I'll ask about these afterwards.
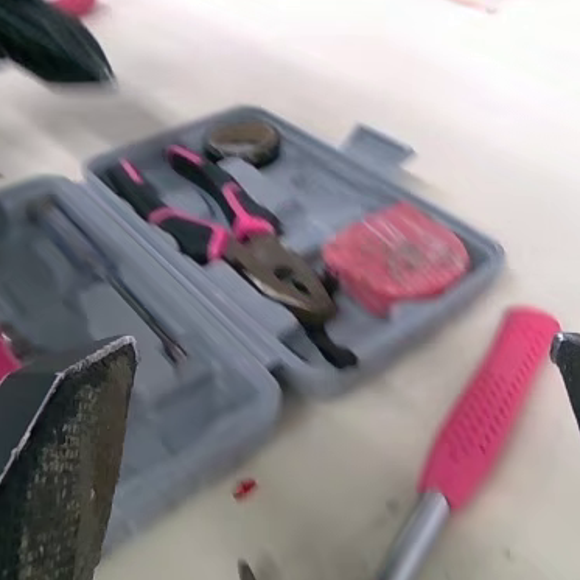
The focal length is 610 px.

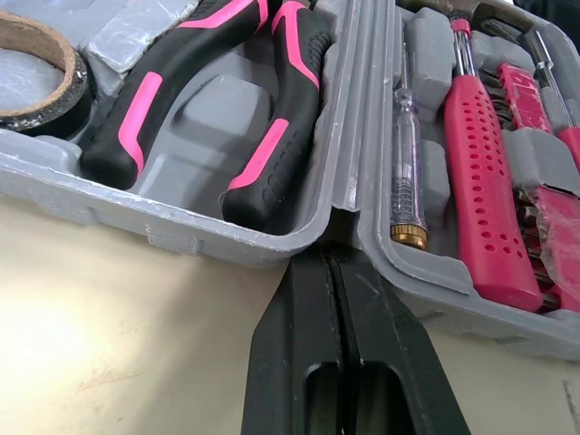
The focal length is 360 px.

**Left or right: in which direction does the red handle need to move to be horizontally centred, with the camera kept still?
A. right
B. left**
B. left

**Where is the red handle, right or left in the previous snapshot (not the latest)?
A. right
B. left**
A. right

